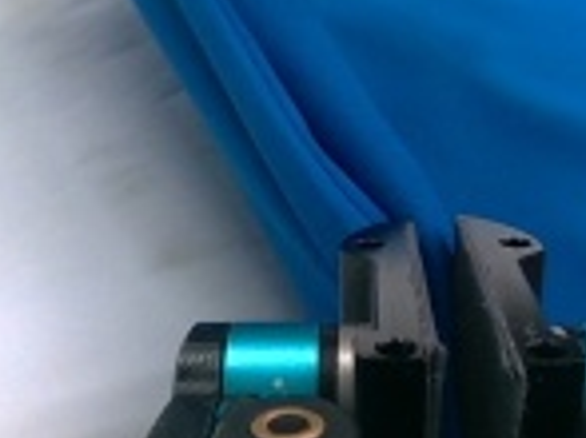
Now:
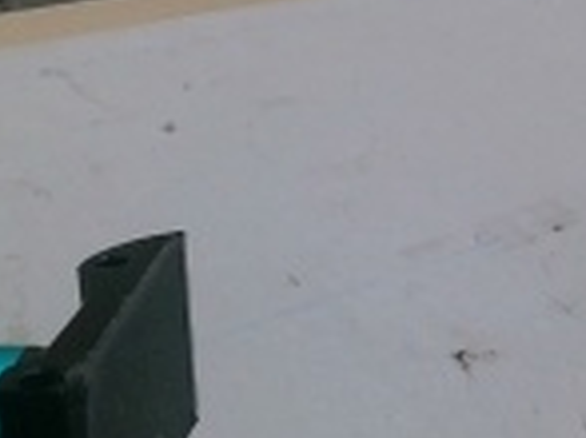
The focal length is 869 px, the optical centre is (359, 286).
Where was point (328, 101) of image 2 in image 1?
out of view
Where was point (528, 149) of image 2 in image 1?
out of view
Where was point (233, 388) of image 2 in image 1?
out of view
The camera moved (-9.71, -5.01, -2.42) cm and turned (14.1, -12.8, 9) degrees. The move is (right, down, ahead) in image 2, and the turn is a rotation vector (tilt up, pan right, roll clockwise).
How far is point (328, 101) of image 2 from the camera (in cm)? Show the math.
Same point in image 1: out of view, so can't triangulate
Depth: about 35.7 cm
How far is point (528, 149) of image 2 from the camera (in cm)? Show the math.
Same point in image 1: out of view, so can't triangulate
Depth: about 33.8 cm
